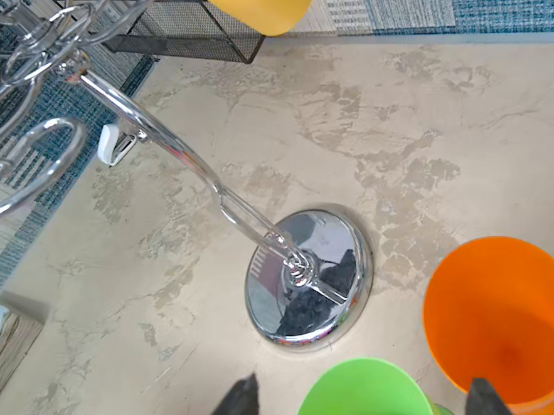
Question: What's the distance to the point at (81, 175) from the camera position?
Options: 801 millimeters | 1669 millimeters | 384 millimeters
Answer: 801 millimeters

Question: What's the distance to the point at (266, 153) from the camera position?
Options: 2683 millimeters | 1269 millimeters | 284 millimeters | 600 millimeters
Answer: 600 millimeters

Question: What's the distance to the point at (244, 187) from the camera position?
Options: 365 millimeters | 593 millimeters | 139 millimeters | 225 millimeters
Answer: 593 millimeters

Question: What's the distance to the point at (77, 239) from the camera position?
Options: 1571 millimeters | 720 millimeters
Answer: 720 millimeters

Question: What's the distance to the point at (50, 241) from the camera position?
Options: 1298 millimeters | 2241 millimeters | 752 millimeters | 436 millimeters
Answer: 752 millimeters

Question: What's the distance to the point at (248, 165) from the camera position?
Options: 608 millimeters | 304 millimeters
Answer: 608 millimeters

